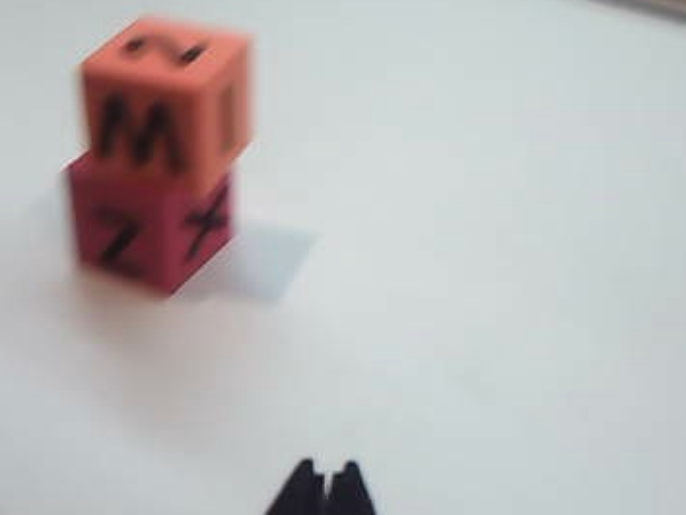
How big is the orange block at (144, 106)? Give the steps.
True size ≈ 6.5 cm
Endpoints: (86, 106), (249, 106)
Apparent size = 249 − 86 = 163 px
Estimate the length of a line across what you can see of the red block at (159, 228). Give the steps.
True size ≈ 6.7 cm
Endpoints: (73, 215), (229, 239)
Apparent size = √((229 − 73)² + (239 − 215)²) = 158 px
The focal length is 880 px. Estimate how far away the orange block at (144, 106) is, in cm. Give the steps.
Distance = focal length × true size ÷ apparent size = 880 × 6.5 ÷ 163 = 35.1 cm
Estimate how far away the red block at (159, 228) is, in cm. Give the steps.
Distance = focal length × true size ÷ apparent size = 880 × 6.7 ÷ 158 = 37.3 cm
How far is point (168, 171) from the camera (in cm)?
35.3
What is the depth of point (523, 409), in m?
0.339
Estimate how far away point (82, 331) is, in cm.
35.7
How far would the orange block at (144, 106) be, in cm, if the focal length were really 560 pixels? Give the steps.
Distance = focal length × true size ÷ apparent size = 560 × 6.5 ÷ 163 = 22.3 cm
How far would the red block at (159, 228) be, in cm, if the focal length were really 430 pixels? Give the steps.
Distance = focal length × true size ÷ apparent size = 430 × 6.7 ÷ 158 = 18.2 cm
